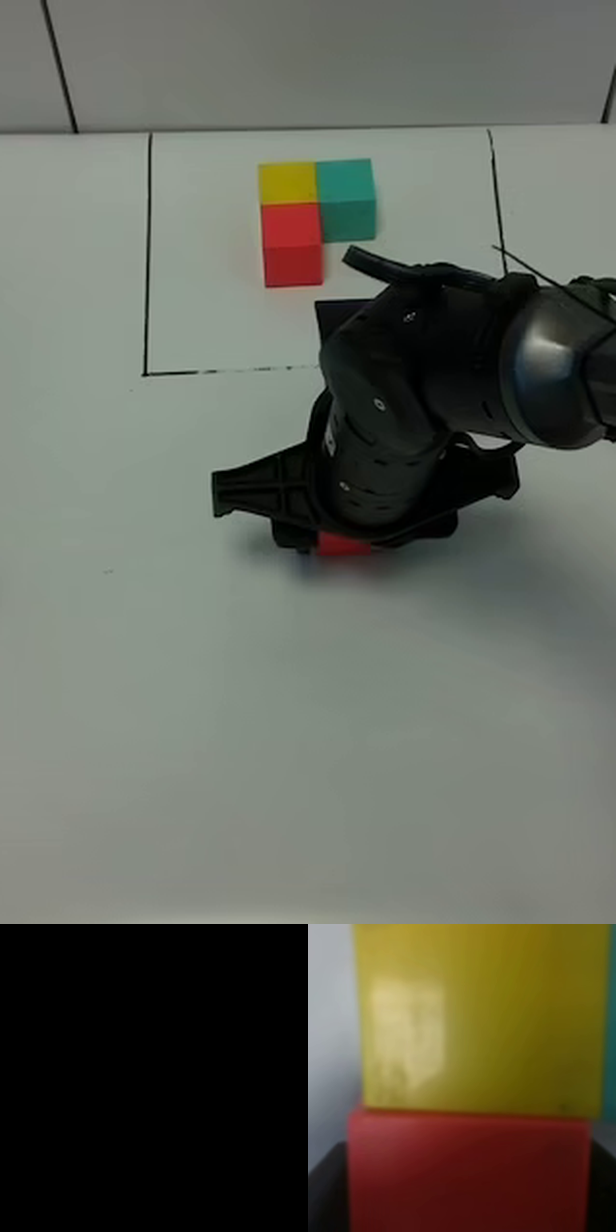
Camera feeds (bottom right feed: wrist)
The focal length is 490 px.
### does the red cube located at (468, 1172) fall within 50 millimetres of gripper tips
yes

